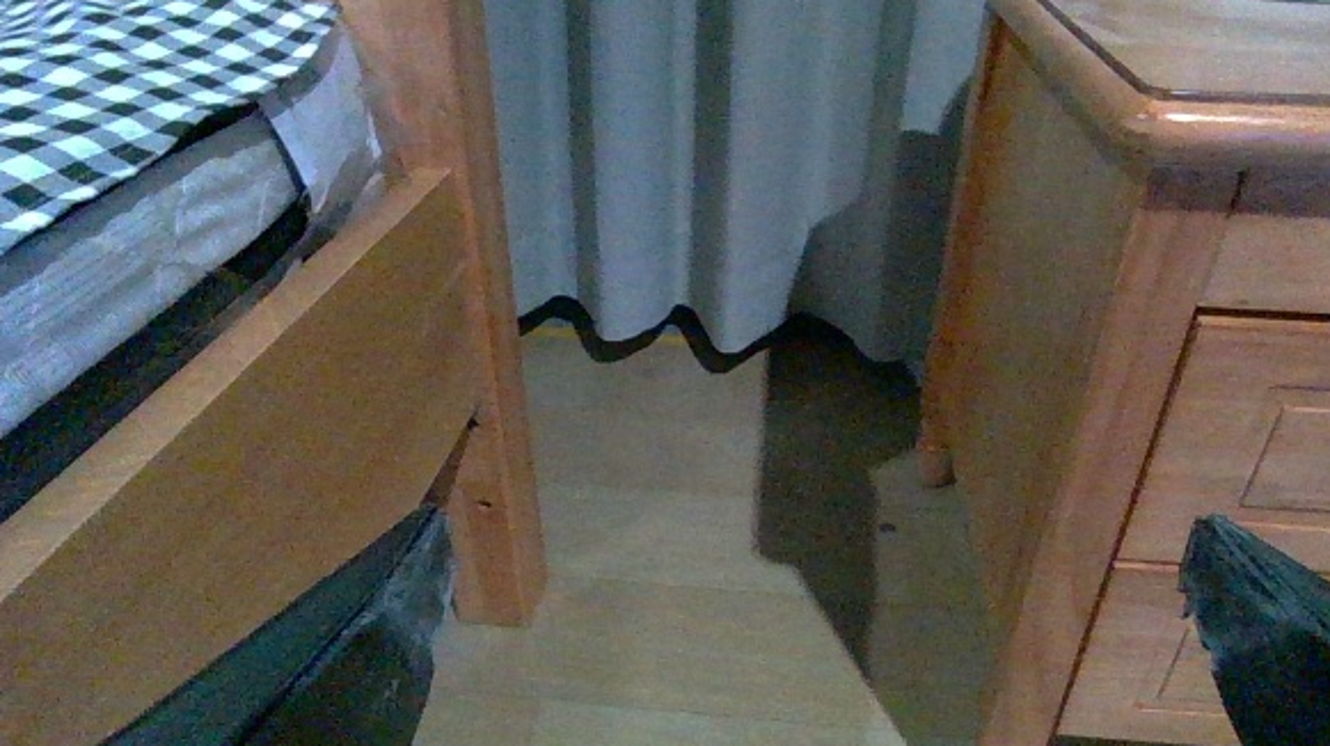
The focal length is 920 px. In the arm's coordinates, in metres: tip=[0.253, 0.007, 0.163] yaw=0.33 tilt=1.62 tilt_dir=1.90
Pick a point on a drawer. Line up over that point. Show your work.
Drawer: at (1310, 431)
Spot straight below the gripper: below the picture
Error right in the picture ≈ 0.262 m
Error up in the picture ≈ 0.269 m
Picture right, in the arm's axes = (cos(yaw), sin(yaw)) = (cos(0.33), sin(0.33)) = (0.946, 0.324)
Picture up, in the arm's axes = (-sin(yaw), cos(yaw)) = (-0.324, 0.946)
Move = error right × picture right + error up × picture up = 0.262 × (0.946, 0.324) + 0.269 × (-0.324, 0.946) = (0.161, 0.339) m
New position = tip + move = (0.253, 0.007) + (0.161, 0.339) = (0.414, 0.346) m
Distance to move = √(0.161² + 0.339²) = 0.375 m
Already lined up (within 0.02 m)? 0.375 ≥ 0.02, so no
